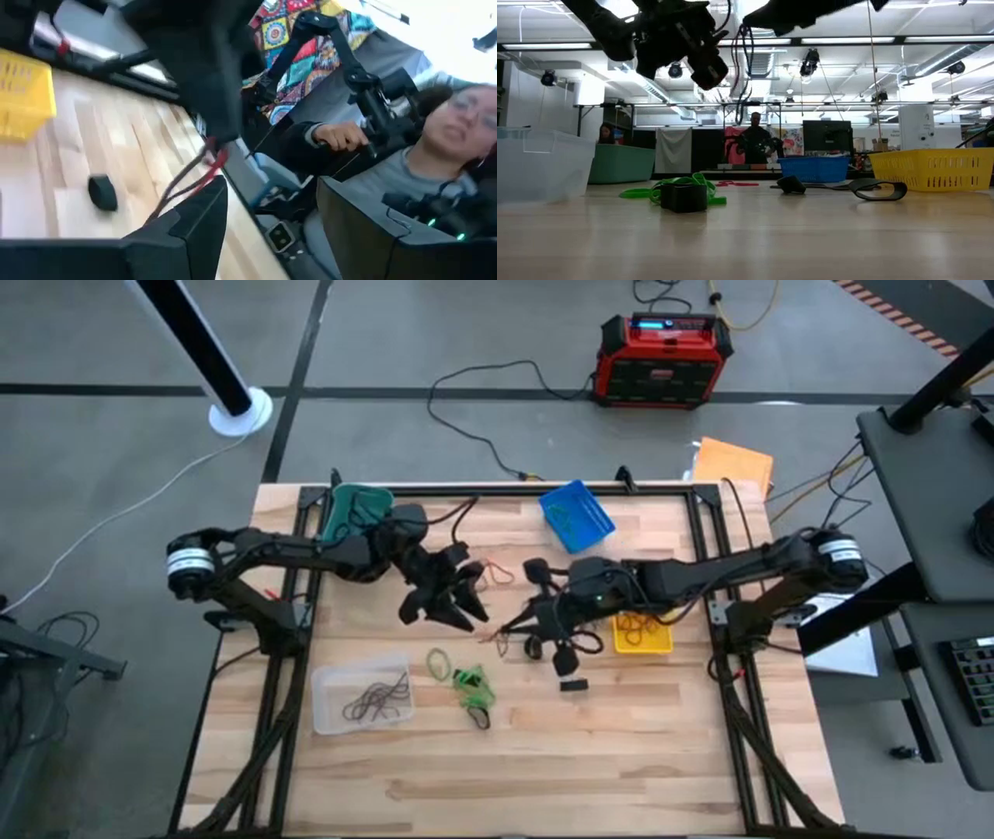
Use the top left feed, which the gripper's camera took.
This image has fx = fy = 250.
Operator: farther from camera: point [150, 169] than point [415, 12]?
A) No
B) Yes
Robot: A)
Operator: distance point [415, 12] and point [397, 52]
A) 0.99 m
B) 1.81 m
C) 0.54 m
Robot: A)
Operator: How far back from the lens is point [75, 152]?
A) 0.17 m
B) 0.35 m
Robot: B)
